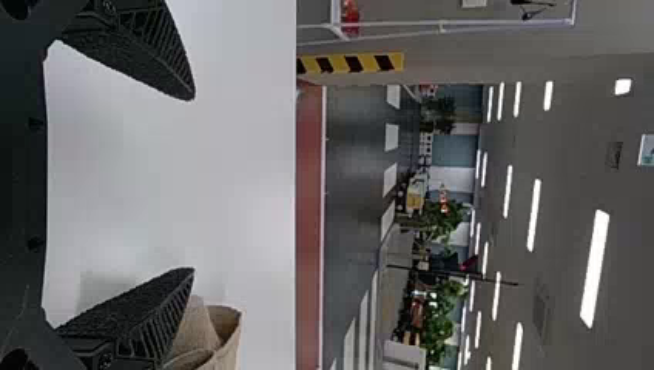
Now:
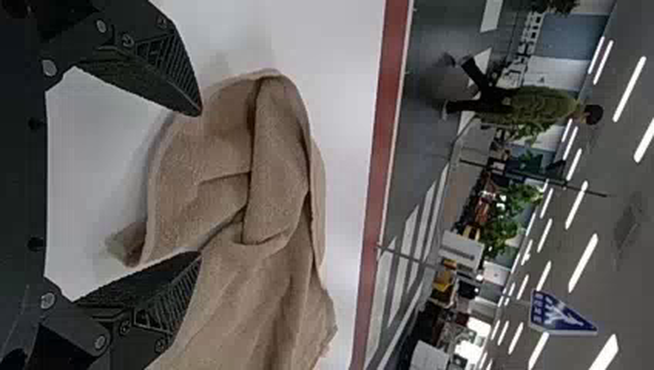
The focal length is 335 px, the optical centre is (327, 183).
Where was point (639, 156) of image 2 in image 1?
[531, 245]
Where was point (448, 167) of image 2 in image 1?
[377, 273]
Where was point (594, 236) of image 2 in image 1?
[518, 325]
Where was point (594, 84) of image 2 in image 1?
[482, 186]
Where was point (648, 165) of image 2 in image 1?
[541, 253]
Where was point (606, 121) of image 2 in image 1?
[499, 217]
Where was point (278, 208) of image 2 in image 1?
out of view
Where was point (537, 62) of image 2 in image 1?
[435, 171]
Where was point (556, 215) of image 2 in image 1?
[482, 307]
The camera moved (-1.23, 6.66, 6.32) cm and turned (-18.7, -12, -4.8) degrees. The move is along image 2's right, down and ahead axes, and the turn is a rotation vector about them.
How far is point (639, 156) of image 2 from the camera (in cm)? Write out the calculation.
Same point in image 1: (531, 245)
Lens distortion: small
Without the rotation = (531, 245) rotated by (18.7, 12, 4.8) degrees = (636, 158)
Parallax in x = 636 − 639 = -3 px, too small to triangulate
Depth by eye ≈ 493.5 cm
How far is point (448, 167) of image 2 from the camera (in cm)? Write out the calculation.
Same point in image 1: (377, 273)
Lens distortion: small
Without the rotation = (377, 273) rotated by (18.7, 12, 4.8) degrees = (446, 170)
Parallax in y = 170 − 167 = 3 px, too small to triangulate
Depth by eye ≈ 639.7 cm
